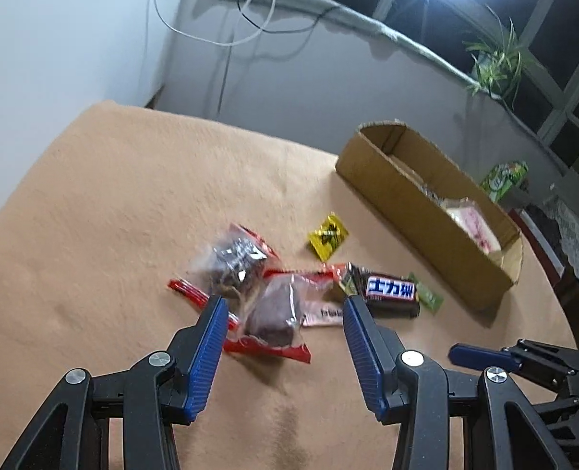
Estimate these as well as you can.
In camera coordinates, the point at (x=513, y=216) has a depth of 78.2 centimetres.
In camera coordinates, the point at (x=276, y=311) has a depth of 16.4 centimetres.
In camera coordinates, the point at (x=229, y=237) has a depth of 20.5 centimetres.
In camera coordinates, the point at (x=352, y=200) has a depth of 33.1 centimetres.
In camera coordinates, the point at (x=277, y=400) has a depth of 16.2 centimetres.
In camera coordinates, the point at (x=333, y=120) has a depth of 75.5 centimetres.
